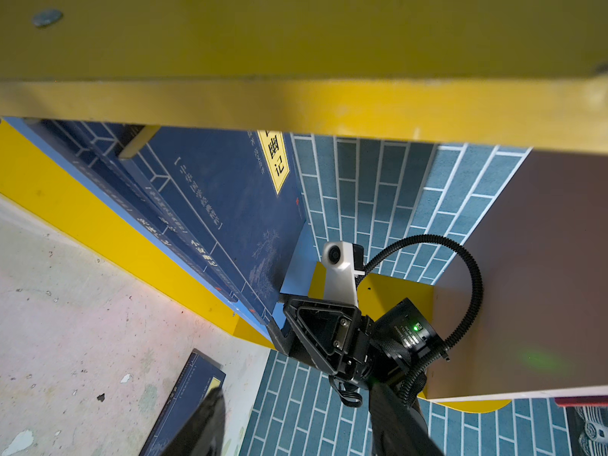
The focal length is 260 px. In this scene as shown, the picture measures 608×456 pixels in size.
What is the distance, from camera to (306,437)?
726 mm

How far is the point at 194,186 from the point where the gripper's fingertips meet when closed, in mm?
101

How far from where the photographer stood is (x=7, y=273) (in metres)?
0.19

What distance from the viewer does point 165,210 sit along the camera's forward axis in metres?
0.12

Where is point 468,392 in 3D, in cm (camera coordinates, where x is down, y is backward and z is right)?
(17.1, -27.7, 18.3)

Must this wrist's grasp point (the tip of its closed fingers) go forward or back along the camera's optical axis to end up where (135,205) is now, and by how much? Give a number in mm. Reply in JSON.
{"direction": "forward", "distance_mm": 34}

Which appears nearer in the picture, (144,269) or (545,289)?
(545,289)

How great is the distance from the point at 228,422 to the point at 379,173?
64.9cm

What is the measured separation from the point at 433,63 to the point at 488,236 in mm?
329

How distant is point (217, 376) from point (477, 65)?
1.932 ft

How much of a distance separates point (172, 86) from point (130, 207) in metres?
0.09

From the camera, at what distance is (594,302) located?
0.498 ft

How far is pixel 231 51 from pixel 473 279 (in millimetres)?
339

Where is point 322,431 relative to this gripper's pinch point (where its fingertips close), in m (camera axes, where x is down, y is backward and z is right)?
(0.510, -0.635, 0.056)

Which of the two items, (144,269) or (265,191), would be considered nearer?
(265,191)

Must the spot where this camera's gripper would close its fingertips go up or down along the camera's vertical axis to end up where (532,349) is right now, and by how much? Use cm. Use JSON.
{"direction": "down", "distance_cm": 3.1}

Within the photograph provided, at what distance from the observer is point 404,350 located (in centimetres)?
25.8

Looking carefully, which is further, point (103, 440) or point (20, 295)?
point (103, 440)

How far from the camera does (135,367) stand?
1.057ft

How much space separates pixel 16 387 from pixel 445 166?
0.58m

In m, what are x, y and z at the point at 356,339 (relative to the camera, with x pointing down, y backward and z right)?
(0.091, -0.217, 0.045)

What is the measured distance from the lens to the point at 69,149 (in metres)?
0.10

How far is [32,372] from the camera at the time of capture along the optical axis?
0.22 meters

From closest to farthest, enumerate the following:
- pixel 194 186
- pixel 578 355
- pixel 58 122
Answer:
1. pixel 58 122
2. pixel 194 186
3. pixel 578 355

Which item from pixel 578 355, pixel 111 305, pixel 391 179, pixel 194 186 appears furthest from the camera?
pixel 391 179

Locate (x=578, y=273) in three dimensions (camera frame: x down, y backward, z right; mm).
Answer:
(28, -168, 178)

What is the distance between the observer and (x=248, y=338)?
0.52 meters
